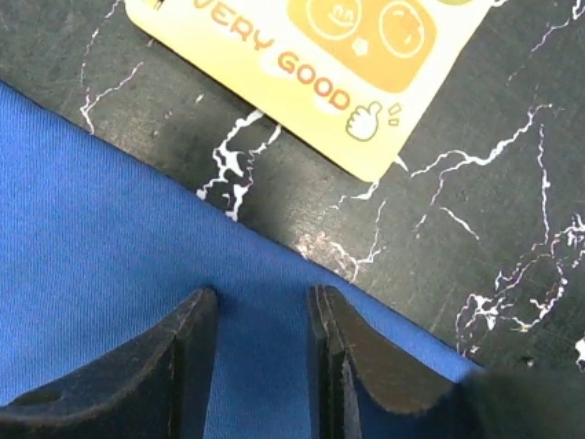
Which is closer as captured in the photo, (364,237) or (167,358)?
(167,358)

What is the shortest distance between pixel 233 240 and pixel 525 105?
95 millimetres

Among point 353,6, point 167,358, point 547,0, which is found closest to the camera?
point 167,358

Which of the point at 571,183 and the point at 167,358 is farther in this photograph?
the point at 571,183

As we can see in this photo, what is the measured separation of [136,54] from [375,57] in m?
0.062

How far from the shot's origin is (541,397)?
1.29 inches

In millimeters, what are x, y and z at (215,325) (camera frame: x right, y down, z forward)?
(-20, 28, 141)

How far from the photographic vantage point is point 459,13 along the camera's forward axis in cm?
14.4

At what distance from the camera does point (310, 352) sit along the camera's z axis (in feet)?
0.445

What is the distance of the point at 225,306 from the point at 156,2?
81 millimetres

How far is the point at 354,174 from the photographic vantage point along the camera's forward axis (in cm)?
14.7

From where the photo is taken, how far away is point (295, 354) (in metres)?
0.156

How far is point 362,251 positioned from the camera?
6.24 inches

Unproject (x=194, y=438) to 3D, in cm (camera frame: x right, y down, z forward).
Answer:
(-2.0, 4.4, 10.7)

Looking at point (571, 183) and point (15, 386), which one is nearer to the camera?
point (15, 386)

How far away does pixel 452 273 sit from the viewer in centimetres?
16.4

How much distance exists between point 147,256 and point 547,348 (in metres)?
0.127

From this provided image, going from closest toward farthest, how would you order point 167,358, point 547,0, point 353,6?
point 167,358, point 353,6, point 547,0

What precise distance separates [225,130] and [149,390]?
87 millimetres

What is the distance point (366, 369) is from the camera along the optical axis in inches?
3.31

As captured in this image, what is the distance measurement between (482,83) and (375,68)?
0.124 feet

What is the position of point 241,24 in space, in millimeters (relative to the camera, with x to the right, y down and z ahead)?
(-13, -48, 135)

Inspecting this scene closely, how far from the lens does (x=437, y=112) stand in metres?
0.158
